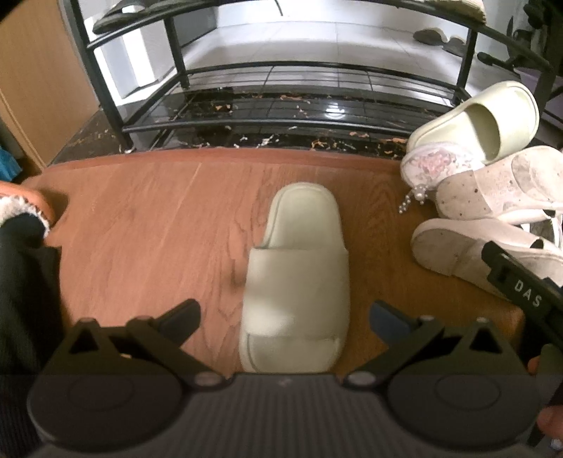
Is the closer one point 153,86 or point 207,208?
point 207,208

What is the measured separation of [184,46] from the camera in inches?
39.98

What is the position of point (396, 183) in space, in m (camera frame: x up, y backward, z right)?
(0.084, -0.362, 0.170)

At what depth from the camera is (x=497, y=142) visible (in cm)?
25.2

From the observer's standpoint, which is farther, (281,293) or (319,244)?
(319,244)

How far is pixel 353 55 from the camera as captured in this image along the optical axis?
733 mm

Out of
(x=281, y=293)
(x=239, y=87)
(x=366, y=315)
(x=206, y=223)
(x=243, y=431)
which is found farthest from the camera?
(x=239, y=87)

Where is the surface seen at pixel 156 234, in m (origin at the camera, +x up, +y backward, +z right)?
(0.007, -0.341, -0.181)

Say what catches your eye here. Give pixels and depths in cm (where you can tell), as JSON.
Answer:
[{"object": "black metal wire shoe rack", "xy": [282, 95]}, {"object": "reddish-brown wood-grain board", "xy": [148, 229], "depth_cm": 34.8}, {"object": "pale cream foam slide", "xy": [297, 278], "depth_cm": 23.0}]

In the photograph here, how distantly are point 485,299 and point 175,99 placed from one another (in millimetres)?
788

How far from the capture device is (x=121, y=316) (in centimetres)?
27.6

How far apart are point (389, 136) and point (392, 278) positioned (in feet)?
0.941

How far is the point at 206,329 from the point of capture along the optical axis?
0.266 meters

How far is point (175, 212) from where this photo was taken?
36.1cm

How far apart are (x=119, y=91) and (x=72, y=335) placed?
3.089 ft

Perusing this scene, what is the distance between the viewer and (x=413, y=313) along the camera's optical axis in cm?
25.6

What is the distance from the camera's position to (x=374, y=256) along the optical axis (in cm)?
30.0

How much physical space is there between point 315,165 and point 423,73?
66.2 centimetres
